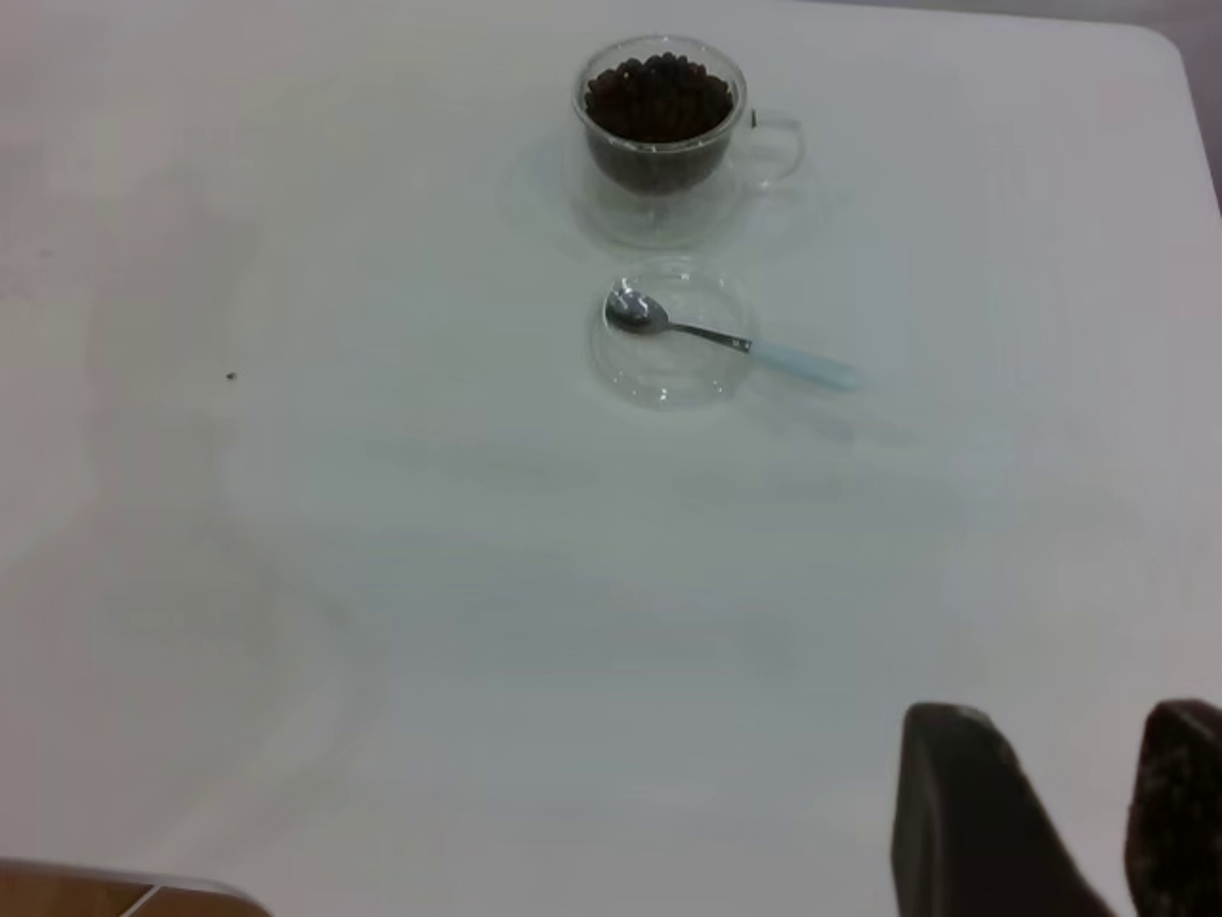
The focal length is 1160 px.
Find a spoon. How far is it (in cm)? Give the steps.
Location: (634, 314)
Edge pixels: (608, 300), (847, 389)
Apparent span = √((847 - 608)² + (389 - 300)²) = 255 px
True span ≈ 13.1 cm
Depth = focal length × true span / apparent span = 1160 × 13.1 / 255 = 59.6 cm
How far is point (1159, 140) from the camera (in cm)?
66.5
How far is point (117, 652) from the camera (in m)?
0.502
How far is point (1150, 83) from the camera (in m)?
0.691
